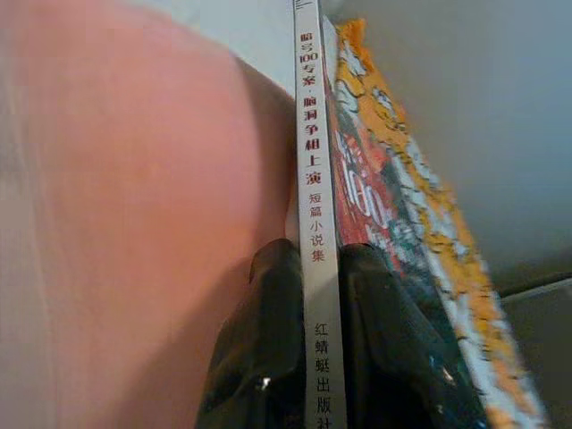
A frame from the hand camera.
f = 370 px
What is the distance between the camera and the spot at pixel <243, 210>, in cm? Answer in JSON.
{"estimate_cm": 10.6}

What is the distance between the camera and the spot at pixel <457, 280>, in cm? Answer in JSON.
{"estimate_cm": 78.3}

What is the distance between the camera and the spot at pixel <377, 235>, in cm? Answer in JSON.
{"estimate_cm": 14.4}

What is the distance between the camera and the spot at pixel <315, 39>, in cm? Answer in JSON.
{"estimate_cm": 12.8}

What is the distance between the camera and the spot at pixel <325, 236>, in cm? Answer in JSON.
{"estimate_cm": 8.6}

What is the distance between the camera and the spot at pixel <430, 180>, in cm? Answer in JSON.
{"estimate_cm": 102.9}

